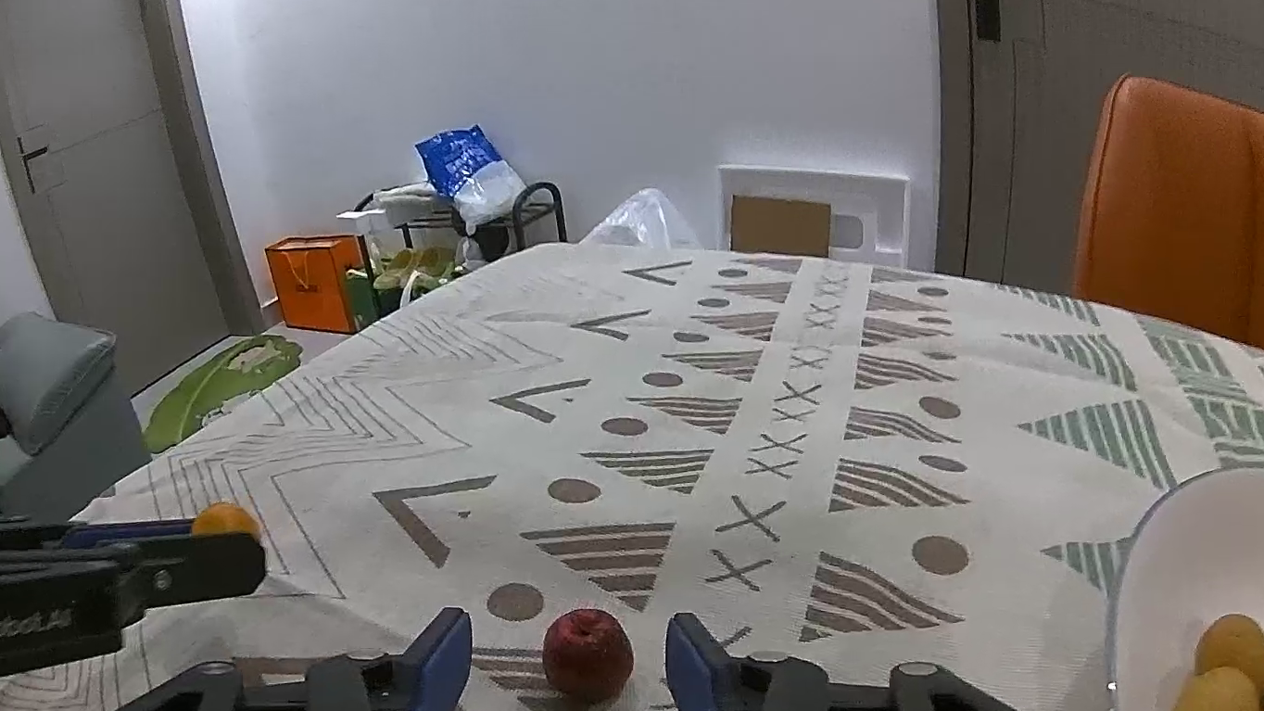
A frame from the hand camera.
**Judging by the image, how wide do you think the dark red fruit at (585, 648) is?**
Best guess: 2.3 cm.

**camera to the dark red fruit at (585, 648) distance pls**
Roughly 17.2 cm from the viewpoint.

